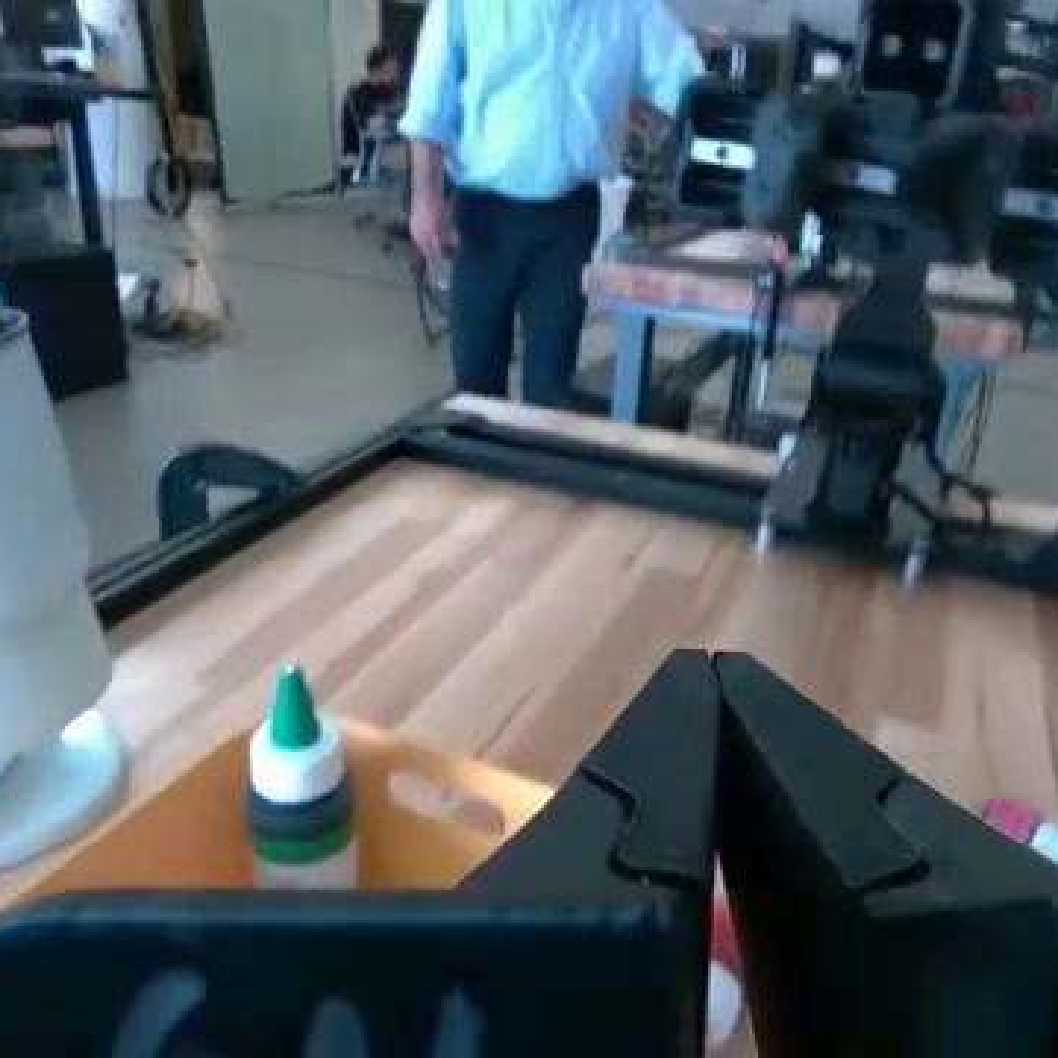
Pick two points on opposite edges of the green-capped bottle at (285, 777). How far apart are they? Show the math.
Actual size ~ 2.9 cm
Opposite edges: (251, 777), (348, 777)
Size in pixels = 348 - 251 = 97 px
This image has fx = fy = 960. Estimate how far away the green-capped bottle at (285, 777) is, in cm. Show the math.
Distance from the camera = focal length * actual size / size in pixels = 960 * 2.9 / 97 = 28.7 cm
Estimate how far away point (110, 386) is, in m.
3.359
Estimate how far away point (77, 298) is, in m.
3.207
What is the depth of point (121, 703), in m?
0.463
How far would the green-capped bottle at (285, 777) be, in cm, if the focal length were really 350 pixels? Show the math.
Distance from the camera = focal length * actual size / size in pixels = 350 * 2.9 / 97 = 10.5 cm
